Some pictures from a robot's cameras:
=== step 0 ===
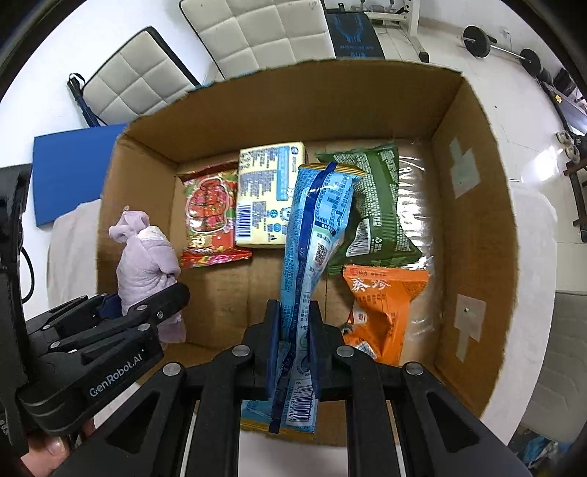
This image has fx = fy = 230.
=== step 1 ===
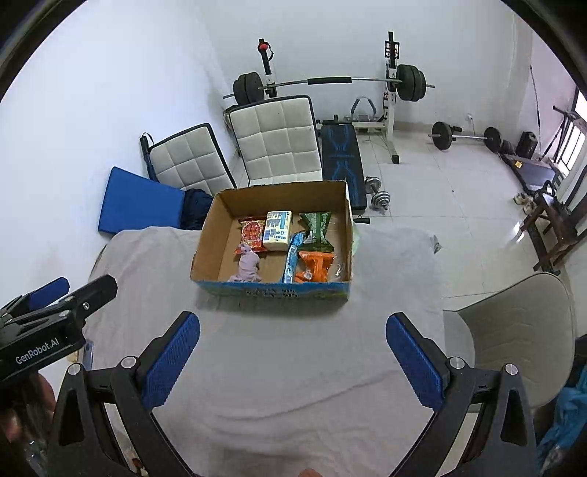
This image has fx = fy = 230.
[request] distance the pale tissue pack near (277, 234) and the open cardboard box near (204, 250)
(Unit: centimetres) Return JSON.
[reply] {"result_cm": 17.4}
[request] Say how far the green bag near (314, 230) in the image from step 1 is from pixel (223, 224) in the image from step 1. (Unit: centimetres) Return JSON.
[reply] {"result_cm": 24.6}
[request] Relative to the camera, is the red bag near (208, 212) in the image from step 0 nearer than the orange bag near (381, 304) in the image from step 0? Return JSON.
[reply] {"result": false}
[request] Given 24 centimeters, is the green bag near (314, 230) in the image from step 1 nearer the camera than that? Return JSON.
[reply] {"result": false}
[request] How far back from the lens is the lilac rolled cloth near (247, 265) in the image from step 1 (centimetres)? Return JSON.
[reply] {"result_cm": 49.0}
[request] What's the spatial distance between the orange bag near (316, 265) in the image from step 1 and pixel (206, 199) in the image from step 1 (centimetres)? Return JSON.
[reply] {"result_cm": 82.1}
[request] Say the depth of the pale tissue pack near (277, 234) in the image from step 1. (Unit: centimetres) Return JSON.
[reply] {"result_cm": 52.3}
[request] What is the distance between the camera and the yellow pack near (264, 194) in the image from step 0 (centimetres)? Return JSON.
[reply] {"result_cm": 18.1}
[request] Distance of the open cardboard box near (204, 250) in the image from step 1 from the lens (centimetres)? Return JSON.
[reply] {"result_cm": 49.4}
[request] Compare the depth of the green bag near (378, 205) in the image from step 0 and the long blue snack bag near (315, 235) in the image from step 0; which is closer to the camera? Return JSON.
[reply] {"result": "long blue snack bag"}
